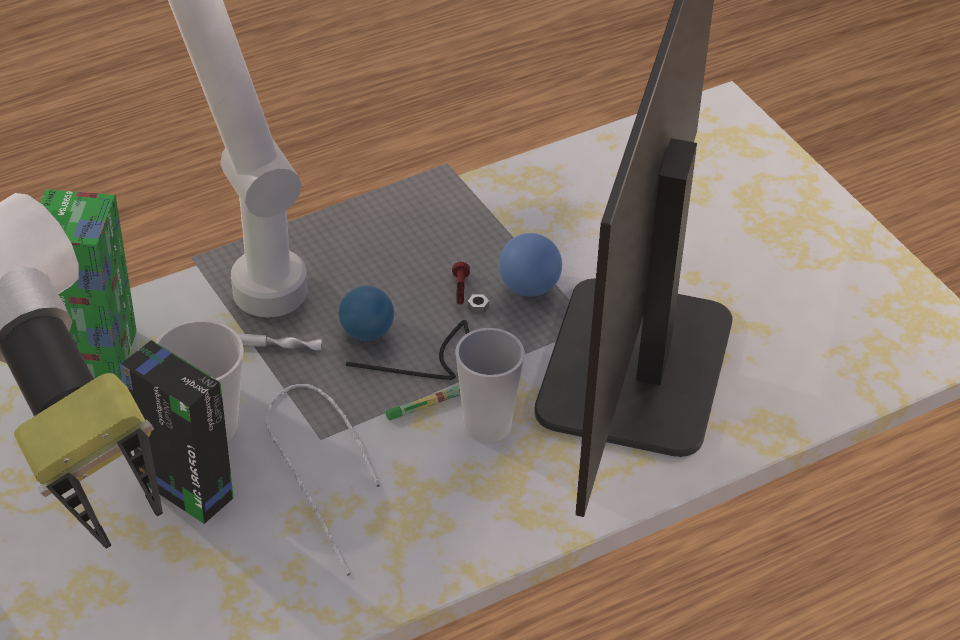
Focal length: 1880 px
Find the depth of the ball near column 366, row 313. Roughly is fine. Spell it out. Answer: Six feet
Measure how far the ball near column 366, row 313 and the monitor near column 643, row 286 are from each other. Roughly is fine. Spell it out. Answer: One foot
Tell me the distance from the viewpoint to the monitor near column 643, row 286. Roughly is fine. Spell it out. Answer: Six feet
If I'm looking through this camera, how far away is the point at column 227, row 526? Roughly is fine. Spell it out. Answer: Six feet
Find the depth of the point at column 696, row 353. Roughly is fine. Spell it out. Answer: Six feet
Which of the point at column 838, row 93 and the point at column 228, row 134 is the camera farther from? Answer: The point at column 838, row 93
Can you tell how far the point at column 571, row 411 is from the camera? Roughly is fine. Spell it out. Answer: Six feet
